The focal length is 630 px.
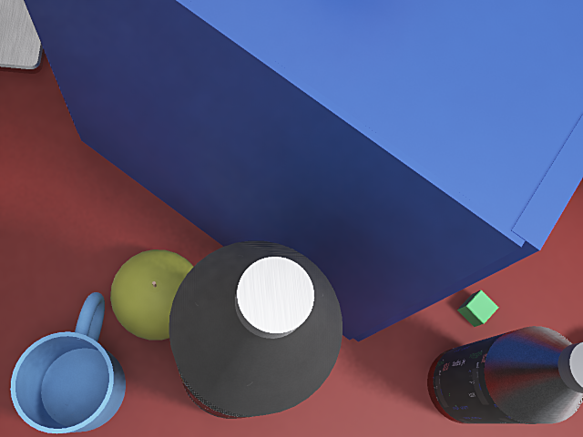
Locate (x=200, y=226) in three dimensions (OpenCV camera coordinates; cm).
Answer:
(-8.1, 0.7, 55.9)

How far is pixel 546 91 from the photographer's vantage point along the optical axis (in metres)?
0.289

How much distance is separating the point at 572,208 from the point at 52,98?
517 millimetres

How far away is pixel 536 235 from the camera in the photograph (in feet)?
0.869

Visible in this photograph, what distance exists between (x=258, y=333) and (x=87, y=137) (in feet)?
1.204

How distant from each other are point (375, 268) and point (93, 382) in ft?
0.886

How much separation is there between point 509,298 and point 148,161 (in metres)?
0.352

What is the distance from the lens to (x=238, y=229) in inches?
19.57

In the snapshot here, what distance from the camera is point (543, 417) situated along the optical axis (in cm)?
41.5

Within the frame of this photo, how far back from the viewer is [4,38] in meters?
0.586

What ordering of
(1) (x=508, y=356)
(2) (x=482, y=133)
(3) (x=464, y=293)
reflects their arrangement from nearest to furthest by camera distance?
1. (2) (x=482, y=133)
2. (1) (x=508, y=356)
3. (3) (x=464, y=293)

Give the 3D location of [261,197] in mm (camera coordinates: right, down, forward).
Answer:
(-19, -14, 405)

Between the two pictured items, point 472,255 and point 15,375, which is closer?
point 472,255

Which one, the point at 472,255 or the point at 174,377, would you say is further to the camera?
the point at 174,377

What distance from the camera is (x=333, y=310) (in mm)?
312

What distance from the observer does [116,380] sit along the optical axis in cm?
45.7

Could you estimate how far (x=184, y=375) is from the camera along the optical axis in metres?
0.304
